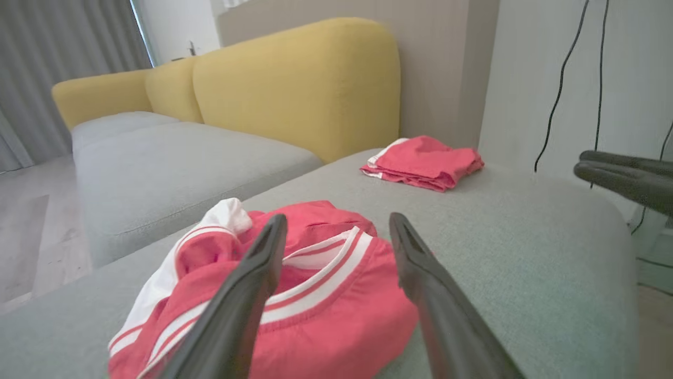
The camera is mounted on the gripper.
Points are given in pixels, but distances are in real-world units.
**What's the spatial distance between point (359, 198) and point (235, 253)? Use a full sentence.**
Measured point to point, point (359, 198) and point (235, 253) are 226 mm apart.

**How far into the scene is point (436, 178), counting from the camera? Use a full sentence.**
Point (436, 178) is at a depth of 392 mm.

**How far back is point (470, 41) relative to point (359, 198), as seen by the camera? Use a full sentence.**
The extra depth of point (470, 41) over point (359, 198) is 347 mm.

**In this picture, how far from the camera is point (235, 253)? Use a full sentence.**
Along the camera's viewing axis, point (235, 253) is 191 mm out.

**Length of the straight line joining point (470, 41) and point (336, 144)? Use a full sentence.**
The 3D distance between point (470, 41) and point (336, 144) comes to 488 mm.

